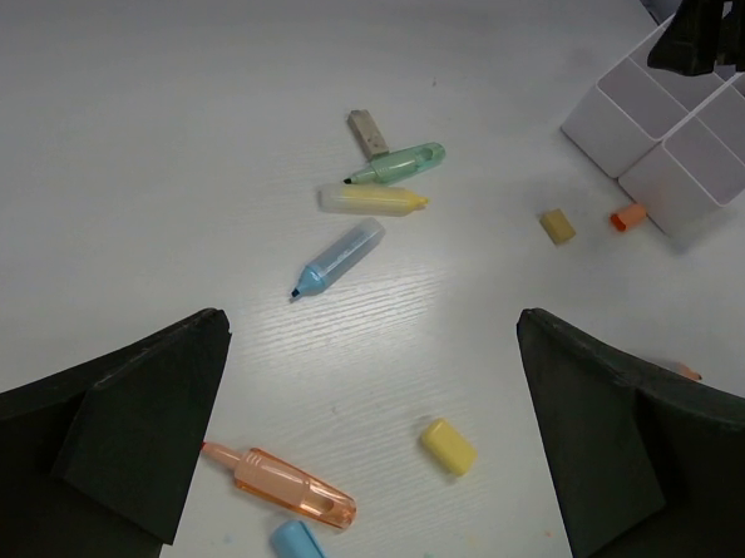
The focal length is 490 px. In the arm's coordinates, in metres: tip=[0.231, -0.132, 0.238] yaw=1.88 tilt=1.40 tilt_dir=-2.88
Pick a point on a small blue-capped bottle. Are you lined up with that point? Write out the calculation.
Small blue-capped bottle: at (325, 270)
Where the gripper would land, going straight down: (293, 440)
Error right in the image ≈ 0.013 m
Error up in the image ≈ 0.130 m
Image right, in the arm's axes = (cos(yaw), sin(yaw)) = (cos(1.88), sin(1.88)) = (-0.304, 0.953)
Image up, in the arm's axes = (-sin(yaw), cos(yaw)) = (-0.953, -0.304)
Move = error right * image right + error up * image up = 0.013 * (-0.304, 0.953) + 0.130 * (-0.953, -0.304) = (-0.128, -0.027) m
New position = tip + move = (0.231, -0.132) + (-0.128, -0.027) = (0.103, -0.159) m
Length of the move = sqrt((-0.128)^2 + (-0.027)^2) = 0.131 m
Lined up (within 0.02 m)? 0.131 >= 0.02, so no
